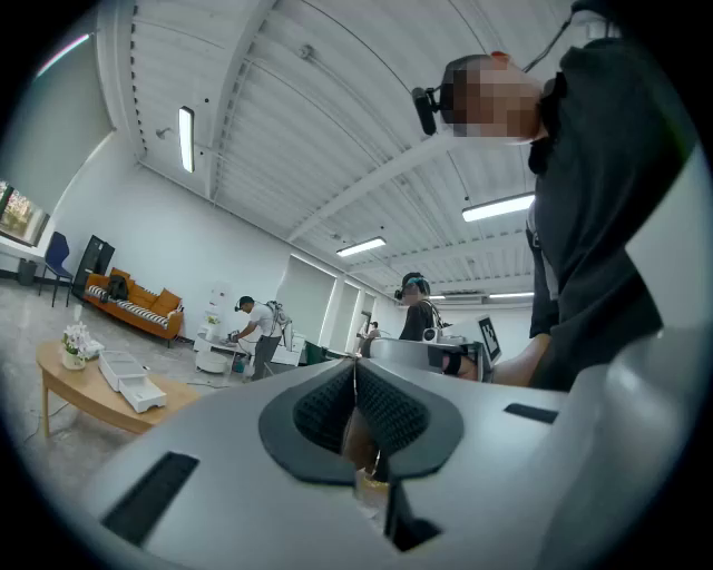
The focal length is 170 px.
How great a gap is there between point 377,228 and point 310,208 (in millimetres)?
1266

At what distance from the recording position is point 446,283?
4.505 meters

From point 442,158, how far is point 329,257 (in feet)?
11.587

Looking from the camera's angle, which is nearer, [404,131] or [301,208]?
[404,131]

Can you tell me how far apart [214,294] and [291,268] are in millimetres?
1848

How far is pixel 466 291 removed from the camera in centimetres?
453.9

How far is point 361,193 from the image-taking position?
2.042 meters

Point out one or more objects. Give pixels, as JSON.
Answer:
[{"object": "orange sofa", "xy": [137, 305]}, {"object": "table", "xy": [68, 392]}]

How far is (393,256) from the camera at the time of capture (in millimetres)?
3856

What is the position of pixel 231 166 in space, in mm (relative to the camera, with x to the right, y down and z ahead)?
(-1971, -1818, 2003)

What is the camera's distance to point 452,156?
4.623 ft

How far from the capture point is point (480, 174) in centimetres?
147.1

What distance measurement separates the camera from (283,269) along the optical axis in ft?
12.560

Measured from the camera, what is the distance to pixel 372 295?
19.799 feet

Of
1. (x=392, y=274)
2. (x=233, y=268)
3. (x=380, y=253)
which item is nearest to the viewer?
(x=233, y=268)

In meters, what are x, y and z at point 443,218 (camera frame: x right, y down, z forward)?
(1.381, -0.956, 2.341)

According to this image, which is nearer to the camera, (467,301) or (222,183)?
(222,183)

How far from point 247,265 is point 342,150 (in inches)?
114.57
